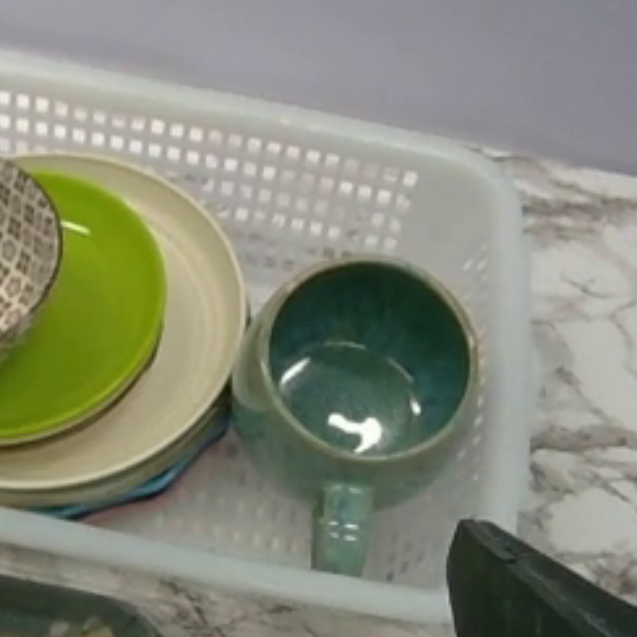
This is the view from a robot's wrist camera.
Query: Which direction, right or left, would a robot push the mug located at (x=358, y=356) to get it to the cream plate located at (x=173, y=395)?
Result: left
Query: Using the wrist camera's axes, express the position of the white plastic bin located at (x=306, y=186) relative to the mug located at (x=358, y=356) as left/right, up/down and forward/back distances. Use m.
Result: 0.015 m left; 0.096 m up; 0.082 m forward
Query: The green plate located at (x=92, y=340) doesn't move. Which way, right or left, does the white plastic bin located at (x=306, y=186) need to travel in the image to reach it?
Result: left
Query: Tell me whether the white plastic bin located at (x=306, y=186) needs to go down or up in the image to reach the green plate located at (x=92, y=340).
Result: down
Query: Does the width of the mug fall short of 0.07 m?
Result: nope
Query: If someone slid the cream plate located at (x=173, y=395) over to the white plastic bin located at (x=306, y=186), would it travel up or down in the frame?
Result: up
